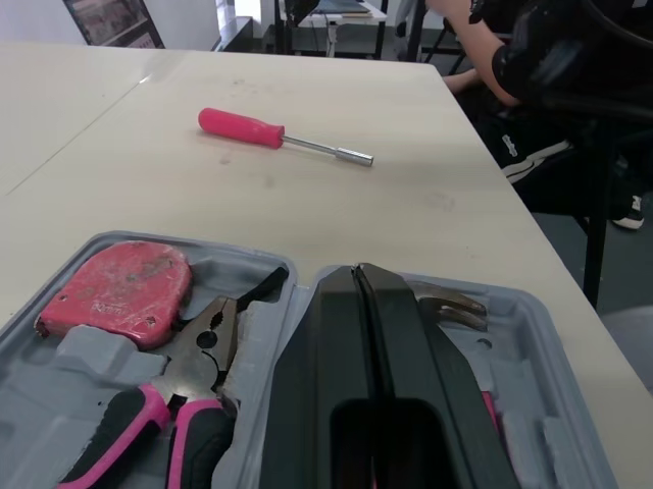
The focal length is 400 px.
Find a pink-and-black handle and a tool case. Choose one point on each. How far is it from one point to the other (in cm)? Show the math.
Pink-and-black handle: at (137, 415), depth ≈ 14.2 cm
Tool case: at (59, 382), depth ≈ 16.3 cm
Offset across the image ≈ 4.3 cm
Depth offset = 16.3 - 14.2 = 2.1 cm
Straight-line distance = √(offset across the image² + depth offset²) = √(4.3² + 2.1²) = 4.8 cm
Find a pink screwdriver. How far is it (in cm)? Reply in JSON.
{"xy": [225, 124], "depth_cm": 37.9}
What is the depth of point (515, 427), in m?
0.153
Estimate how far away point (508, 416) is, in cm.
15.7
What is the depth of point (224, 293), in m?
0.219
